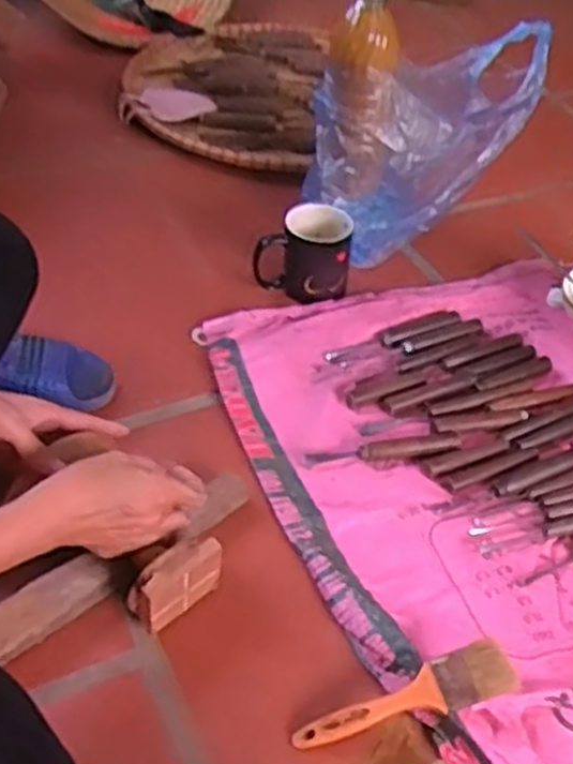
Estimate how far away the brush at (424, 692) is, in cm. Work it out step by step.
Opposite edges: (290, 740), (511, 664)
Physical span across the line of sight ≈ 18.9 cm
Span in the image = √((511 − 290)² + (740 − 664)²) = 234 px
Focal length ≈ 850 px
Distance = focal length × physical span ÷ span in the image = 850 × 18.9 ÷ 234 = 68.7 cm
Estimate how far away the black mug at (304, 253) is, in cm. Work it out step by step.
Opposite edges: (251, 255), (350, 254)
Physical span across the line of sight ≈ 12.0 cm
Span in the image = √((350 − 251)² + (255 − 254)²) = 99 px
Distance = focal length × physical span ÷ span in the image = 850 × 12.0 ÷ 99 = 103.0 cm
